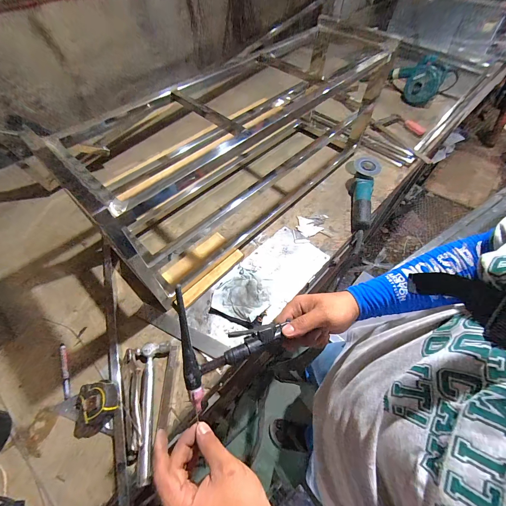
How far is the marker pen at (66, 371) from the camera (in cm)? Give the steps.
Opposite edges: (62, 343), (67, 399)
Physical size across the view ≈ 13.9 cm
Apparent size = √((67 − 62)² + (399 − 343)²) = 56 px
Focal length ≈ 250 px
Distance = focal length × physical size / apparent size = 250 × 13.9 / 56 = 62.1 cm
